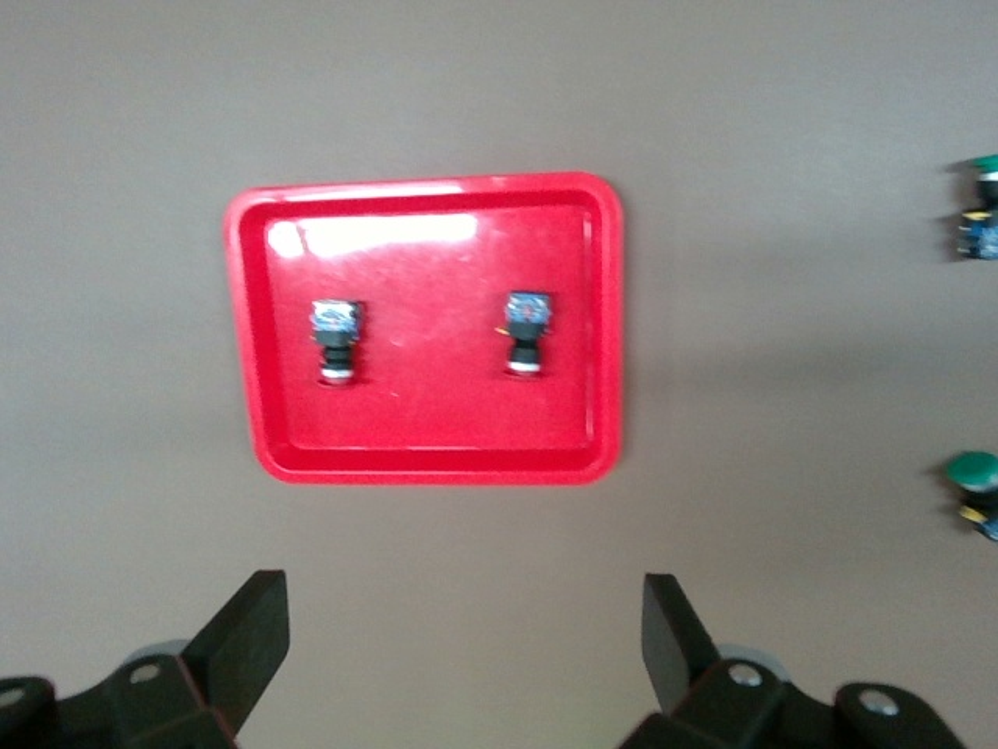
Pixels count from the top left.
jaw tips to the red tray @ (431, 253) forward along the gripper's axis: 0.377 m
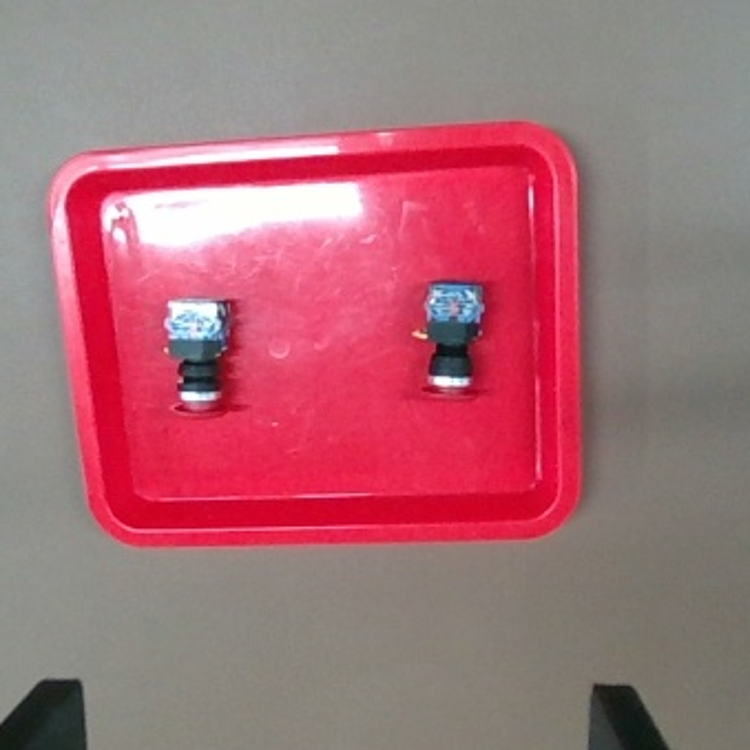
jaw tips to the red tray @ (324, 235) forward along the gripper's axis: 0.412 m
